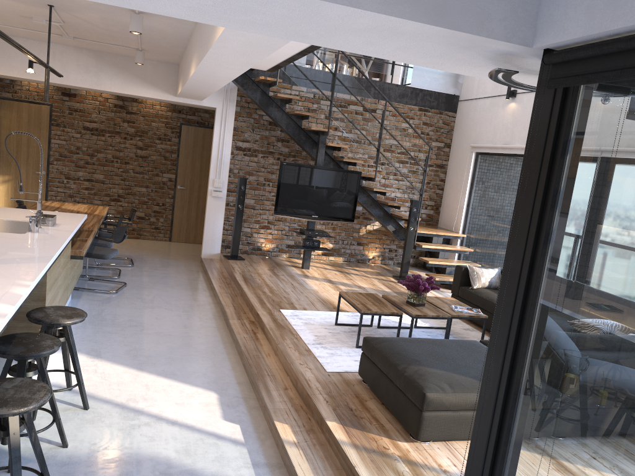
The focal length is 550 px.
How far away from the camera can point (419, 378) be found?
3409mm

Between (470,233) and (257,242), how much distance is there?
3.35m

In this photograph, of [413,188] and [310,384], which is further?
[413,188]

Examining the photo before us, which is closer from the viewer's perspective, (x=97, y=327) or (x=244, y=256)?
(x=97, y=327)

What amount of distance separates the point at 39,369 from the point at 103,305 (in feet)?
9.46

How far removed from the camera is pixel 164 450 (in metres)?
3.26

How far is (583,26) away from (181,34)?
187 inches

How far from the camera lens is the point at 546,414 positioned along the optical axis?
1831 mm

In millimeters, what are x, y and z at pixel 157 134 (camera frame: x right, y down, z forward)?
(-2773, -1951, 9549)

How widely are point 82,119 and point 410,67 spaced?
550 cm

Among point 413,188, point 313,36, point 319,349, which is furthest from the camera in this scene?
point 413,188

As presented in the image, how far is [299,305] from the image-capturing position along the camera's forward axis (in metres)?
6.06

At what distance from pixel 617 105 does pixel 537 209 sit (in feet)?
1.35

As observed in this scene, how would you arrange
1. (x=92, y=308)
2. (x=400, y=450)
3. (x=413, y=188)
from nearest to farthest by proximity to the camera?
1. (x=400, y=450)
2. (x=92, y=308)
3. (x=413, y=188)

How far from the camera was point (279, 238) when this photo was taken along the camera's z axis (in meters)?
8.71

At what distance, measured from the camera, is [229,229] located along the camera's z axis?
27.7 ft

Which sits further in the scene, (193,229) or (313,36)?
(193,229)

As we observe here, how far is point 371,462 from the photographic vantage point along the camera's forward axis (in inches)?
120

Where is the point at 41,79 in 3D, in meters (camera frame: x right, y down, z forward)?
(-3.69, -2.23, 7.34)

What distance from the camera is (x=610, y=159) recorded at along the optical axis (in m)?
1.66

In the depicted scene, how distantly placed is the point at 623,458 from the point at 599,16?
4.05 feet

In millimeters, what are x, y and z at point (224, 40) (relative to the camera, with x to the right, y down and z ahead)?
(-548, -1210, 3231)

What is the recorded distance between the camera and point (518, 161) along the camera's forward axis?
7.68 metres
